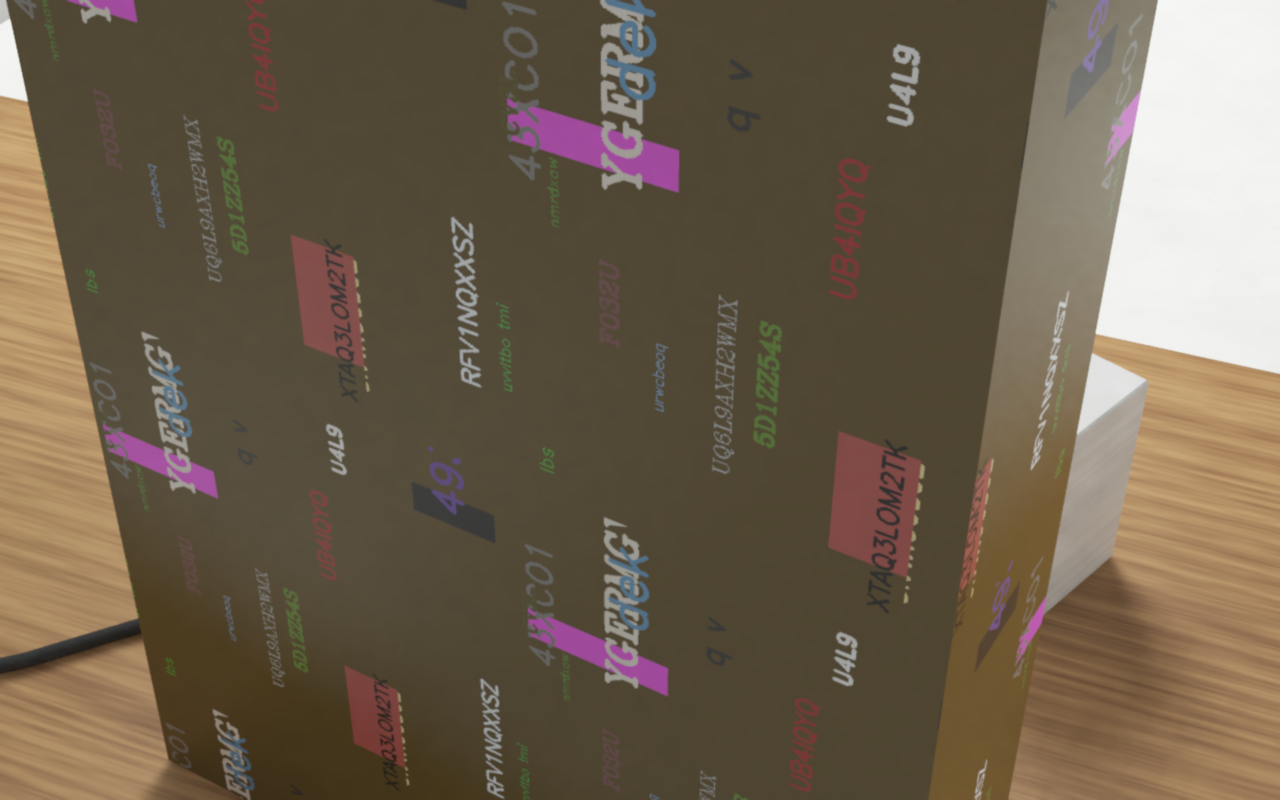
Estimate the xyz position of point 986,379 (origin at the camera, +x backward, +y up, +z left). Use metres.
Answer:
(-0.297, 0.003, -0.054)

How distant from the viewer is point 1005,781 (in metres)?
0.423

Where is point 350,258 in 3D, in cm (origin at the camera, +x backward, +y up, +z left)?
(-36.1, 2.7, 5.5)

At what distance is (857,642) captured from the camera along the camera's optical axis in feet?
1.129

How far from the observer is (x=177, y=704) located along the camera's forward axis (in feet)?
1.610

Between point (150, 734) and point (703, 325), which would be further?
point (150, 734)

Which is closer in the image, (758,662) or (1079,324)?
(1079,324)

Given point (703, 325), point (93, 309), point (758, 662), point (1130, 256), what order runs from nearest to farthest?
1. point (703, 325)
2. point (758, 662)
3. point (93, 309)
4. point (1130, 256)

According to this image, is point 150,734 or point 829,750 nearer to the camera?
point 829,750

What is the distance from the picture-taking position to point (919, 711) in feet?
1.133

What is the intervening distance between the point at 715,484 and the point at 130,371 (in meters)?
0.151

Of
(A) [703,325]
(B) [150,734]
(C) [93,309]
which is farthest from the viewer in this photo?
(B) [150,734]

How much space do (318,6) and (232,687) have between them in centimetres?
20.4

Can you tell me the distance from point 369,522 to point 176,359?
0.182 ft

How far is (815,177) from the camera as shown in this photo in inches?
11.56

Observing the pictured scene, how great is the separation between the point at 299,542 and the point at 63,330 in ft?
0.933

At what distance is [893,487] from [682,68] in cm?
7.9

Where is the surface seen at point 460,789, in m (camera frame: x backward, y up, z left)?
(-0.441, -0.091, 0.042)

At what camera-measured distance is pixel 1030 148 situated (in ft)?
0.898

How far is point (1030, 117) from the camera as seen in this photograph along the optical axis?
269 mm

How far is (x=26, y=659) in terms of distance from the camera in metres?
0.535

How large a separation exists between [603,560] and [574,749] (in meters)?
0.059

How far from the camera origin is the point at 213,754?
0.495m
